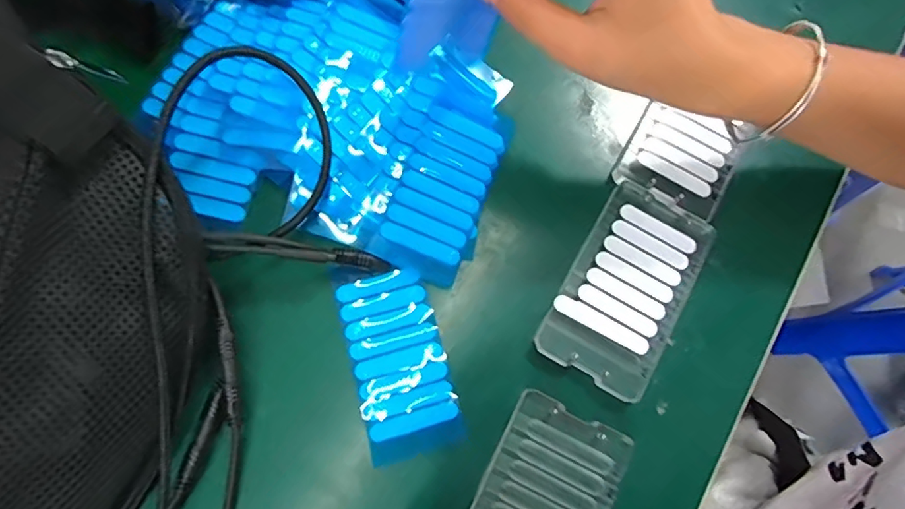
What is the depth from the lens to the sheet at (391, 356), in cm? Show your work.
Edge pixels: (374, 274), (419, 454)
Actual size across the line of sight ≈ 11.0 cm
Apparent size = √((419 - 374)² + (454 - 274)²) = 186 px
Focal length ≈ 520 px
Depth = focal length × actual size / apparent size = 520 × 11.0 / 186 = 30.8 cm
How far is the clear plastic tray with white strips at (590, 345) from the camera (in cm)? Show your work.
Edge pixels: (672, 207), (584, 374)
Actual size across the line of sight ≈ 11.6 cm
Apparent size = √((672 - 584)² + (374 - 207)²) = 189 px
Depth = focal length × actual size / apparent size = 520 × 11.6 / 189 = 31.9 cm
